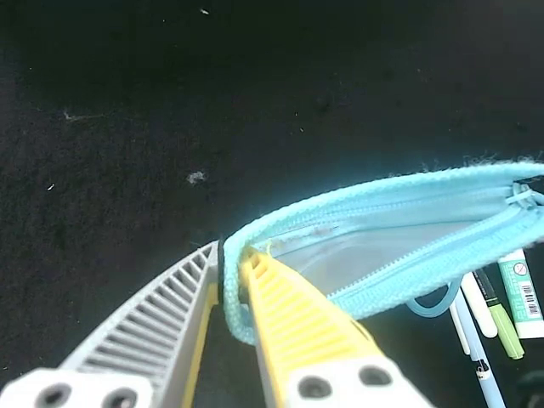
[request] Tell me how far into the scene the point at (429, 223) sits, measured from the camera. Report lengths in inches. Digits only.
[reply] 7.0
